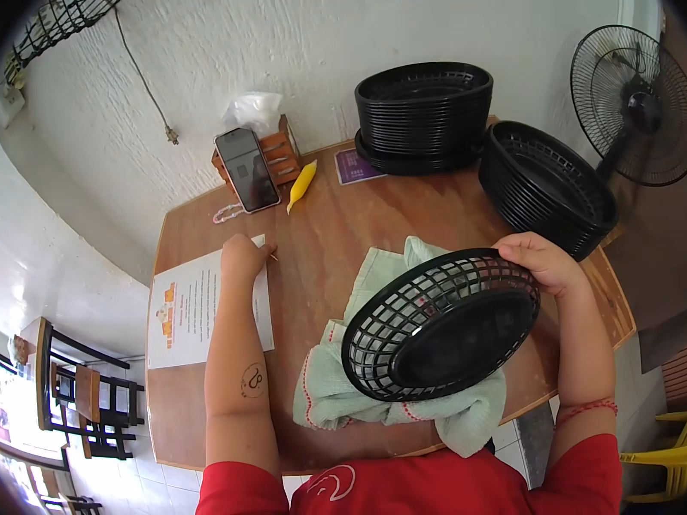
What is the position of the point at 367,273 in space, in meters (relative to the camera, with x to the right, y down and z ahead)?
(0.035, 0.023, 0.376)

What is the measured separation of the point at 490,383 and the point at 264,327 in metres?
0.31

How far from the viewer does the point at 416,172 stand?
1.493 feet

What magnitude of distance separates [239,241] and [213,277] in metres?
0.13

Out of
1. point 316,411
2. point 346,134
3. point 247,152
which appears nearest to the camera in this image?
point 316,411

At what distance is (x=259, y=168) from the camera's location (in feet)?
1.43

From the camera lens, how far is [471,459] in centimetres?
19.4

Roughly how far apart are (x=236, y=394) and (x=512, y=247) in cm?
34.5

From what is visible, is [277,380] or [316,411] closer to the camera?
[316,411]

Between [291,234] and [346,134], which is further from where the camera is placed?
[346,134]

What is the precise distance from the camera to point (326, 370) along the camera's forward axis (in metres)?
0.29

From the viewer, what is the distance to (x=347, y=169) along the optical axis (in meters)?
0.49

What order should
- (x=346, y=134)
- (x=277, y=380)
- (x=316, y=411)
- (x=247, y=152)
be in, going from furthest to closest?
(x=346, y=134) > (x=247, y=152) > (x=277, y=380) > (x=316, y=411)

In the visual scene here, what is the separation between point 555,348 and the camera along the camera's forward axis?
26.5 centimetres

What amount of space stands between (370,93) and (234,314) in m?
0.41

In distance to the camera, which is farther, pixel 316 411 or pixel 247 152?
pixel 247 152

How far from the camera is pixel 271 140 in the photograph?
0.43m

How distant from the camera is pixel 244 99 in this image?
36.7 centimetres

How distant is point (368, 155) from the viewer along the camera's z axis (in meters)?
0.47

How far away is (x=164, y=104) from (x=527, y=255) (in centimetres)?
62.1

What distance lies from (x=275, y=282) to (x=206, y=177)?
341 millimetres

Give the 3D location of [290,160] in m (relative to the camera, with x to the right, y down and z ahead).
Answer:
(-0.102, -0.183, 0.469)

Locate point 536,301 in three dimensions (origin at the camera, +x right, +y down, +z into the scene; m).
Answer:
(0.193, 0.044, 0.210)
